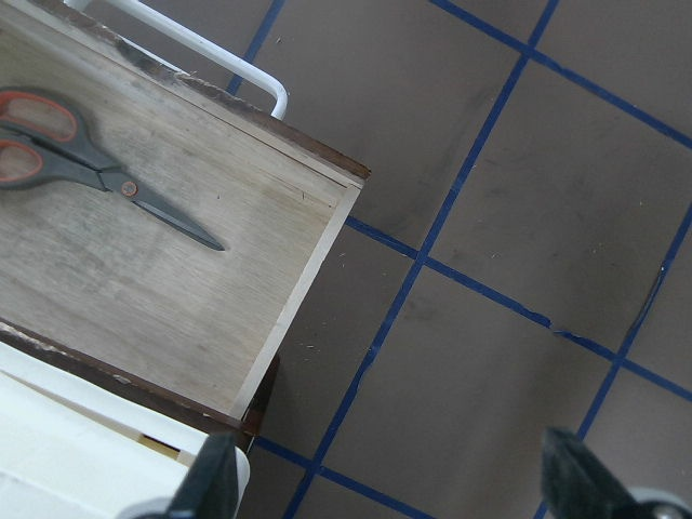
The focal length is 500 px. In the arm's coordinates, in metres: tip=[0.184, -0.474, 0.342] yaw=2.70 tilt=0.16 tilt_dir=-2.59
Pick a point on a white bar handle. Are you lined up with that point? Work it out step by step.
White bar handle: at (273, 87)
Spot straight below the gripper: (333, 329)
Gap right in the picture ≈ -0.048 m
Gap up in the picture ≈ 0.190 m
Picture right, in the arm's axes = (cos(yaw), sin(yaw)) = (cos(2.70), sin(2.70)) = (-0.904, 0.427)
Picture up, in the arm's axes = (-sin(yaw), cos(yaw)) = (-0.427, -0.904)
Move = gap right × picture right + gap up × picture up = -0.048 × (-0.904, 0.427) + 0.190 × (-0.427, -0.904) = (-0.038, -0.192) m
Goal = tip + move = (0.184, -0.474) + (-0.038, -0.192) = (0.146, -0.666) m
Distance to move = √((-0.038)² + (-0.192)²) = 0.196 m
Lined up (within 0.02 m)? 0.196 ≥ 0.02, so no
